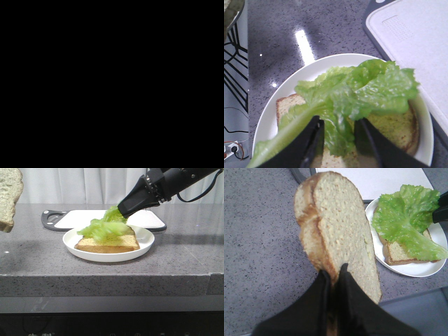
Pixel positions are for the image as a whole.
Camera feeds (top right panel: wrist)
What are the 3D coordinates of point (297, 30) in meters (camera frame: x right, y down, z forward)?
(-0.067, -0.089, 0.312)

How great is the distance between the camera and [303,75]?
0.235 metres

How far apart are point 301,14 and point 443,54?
0.254 metres

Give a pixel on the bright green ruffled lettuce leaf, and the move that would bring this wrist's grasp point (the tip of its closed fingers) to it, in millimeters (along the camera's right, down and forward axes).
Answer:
(364, 91), offset (18, -24, 9)

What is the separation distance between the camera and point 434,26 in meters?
0.226

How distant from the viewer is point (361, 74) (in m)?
0.137

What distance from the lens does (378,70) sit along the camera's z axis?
0.140m

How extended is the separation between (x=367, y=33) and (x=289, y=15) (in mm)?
176

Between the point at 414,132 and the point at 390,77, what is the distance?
0.201ft

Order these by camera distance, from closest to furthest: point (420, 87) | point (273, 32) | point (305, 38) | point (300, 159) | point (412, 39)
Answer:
1. point (300, 159)
2. point (420, 87)
3. point (412, 39)
4. point (305, 38)
5. point (273, 32)

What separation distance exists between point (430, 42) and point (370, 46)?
0.239 feet

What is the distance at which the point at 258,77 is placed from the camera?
0.903 ft

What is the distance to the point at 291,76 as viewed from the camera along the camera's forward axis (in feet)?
0.760

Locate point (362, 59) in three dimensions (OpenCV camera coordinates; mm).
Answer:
(34, -25, 212)

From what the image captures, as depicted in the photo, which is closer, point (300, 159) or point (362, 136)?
point (300, 159)

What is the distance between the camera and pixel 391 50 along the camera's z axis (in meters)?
0.225

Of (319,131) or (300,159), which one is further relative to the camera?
(319,131)

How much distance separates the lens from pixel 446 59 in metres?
0.197
